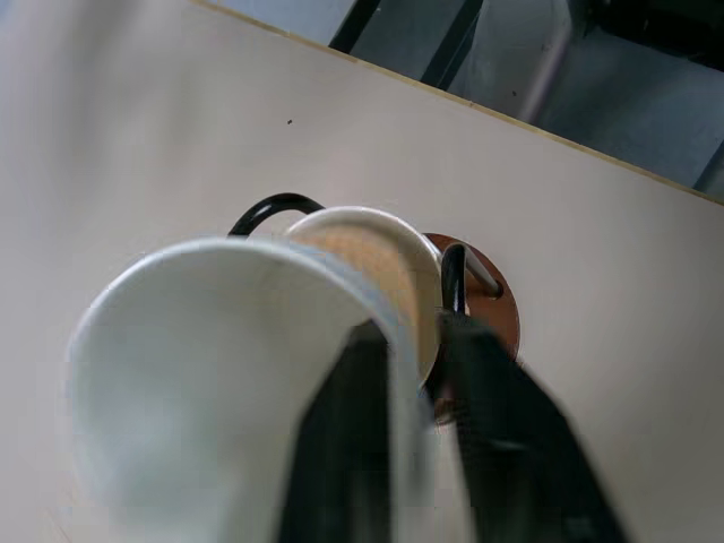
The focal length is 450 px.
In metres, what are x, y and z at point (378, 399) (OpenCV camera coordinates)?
(0.003, 0.020, 0.071)

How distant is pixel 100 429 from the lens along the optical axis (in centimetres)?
9.7

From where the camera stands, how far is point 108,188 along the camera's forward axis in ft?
1.133

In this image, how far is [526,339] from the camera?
0.788ft

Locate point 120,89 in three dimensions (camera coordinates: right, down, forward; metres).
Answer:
(-0.196, -0.149, 0.357)

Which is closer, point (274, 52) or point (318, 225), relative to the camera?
point (318, 225)

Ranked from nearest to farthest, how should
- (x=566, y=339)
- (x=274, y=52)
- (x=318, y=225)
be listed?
1. (x=318, y=225)
2. (x=566, y=339)
3. (x=274, y=52)

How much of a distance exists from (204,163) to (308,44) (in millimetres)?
113

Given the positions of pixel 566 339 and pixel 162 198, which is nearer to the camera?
pixel 566 339

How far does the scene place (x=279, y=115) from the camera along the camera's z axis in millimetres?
311

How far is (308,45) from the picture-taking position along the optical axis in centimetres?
31.3

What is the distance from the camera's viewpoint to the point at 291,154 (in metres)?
0.304

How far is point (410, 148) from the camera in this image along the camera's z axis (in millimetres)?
281

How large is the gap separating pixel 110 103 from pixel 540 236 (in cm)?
34.4

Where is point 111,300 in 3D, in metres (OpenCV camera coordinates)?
(-0.056, 0.006, 0.098)

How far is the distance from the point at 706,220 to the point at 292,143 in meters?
0.245

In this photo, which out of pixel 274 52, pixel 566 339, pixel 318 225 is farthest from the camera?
pixel 274 52

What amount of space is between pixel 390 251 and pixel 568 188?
14.5 cm

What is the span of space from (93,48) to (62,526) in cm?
37.2

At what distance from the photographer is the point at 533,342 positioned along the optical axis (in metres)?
0.239

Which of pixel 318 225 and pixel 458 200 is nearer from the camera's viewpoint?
pixel 318 225

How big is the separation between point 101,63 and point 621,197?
40.3 centimetres

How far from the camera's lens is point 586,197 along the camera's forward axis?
0.800 feet
